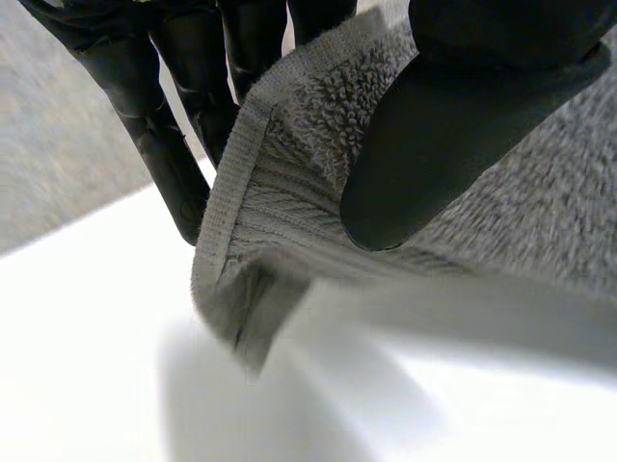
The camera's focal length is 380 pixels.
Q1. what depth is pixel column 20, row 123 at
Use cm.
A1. Approx. 41.5 cm

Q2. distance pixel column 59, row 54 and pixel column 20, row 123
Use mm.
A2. Approx. 88 mm

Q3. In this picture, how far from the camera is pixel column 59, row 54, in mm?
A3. Approx. 413 mm

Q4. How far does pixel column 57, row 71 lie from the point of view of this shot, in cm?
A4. Approx. 41.7 cm

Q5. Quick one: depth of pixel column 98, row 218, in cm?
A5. Approx. 45.4 cm

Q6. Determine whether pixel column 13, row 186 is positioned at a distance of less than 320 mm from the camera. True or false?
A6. False

